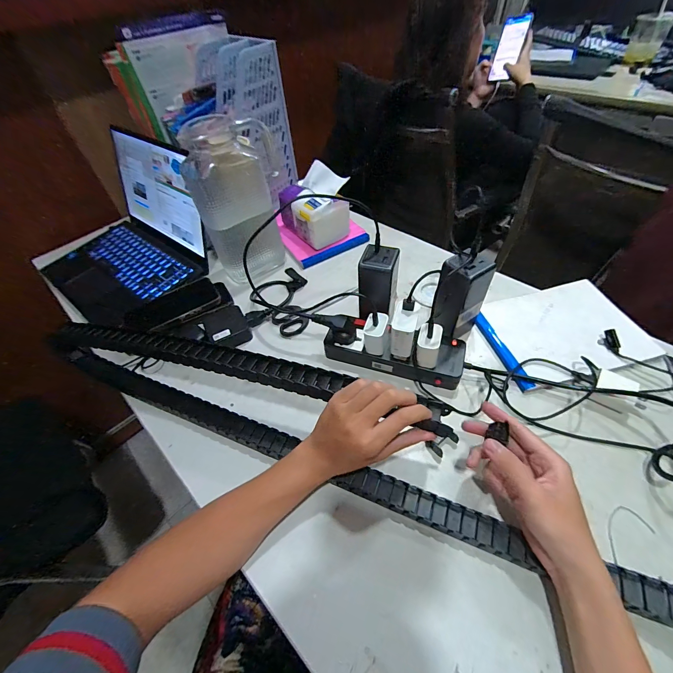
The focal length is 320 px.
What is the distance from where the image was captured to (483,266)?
16.14 inches

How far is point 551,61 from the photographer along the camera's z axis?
4.451ft

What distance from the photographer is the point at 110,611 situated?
0.926 feet

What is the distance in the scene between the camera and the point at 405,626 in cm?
29.8

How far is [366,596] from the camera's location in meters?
0.313

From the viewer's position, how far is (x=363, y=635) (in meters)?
0.296

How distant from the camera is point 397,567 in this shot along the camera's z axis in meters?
0.325

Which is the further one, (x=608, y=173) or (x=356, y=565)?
(x=608, y=173)

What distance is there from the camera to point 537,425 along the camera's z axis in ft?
1.325

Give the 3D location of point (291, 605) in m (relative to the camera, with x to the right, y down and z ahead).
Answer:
(-0.043, 0.261, 0.310)

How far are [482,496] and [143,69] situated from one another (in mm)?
933

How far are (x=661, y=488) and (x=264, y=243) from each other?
66.3 centimetres

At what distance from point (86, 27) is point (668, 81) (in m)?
1.779

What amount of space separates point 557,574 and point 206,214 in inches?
26.47

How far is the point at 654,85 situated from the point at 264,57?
4.623 feet

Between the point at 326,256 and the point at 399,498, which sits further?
the point at 326,256

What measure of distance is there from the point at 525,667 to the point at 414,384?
0.288m

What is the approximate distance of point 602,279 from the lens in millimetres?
680

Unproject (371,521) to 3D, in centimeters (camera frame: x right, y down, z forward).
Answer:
(3.8, 20.6, 35.4)

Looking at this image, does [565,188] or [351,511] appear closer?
[351,511]

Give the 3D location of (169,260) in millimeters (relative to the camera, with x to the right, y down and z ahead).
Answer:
(-353, -161, 676)

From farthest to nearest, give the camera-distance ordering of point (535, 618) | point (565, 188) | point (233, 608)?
point (565, 188) → point (233, 608) → point (535, 618)

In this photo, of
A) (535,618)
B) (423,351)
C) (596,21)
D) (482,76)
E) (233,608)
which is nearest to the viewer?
(535,618)
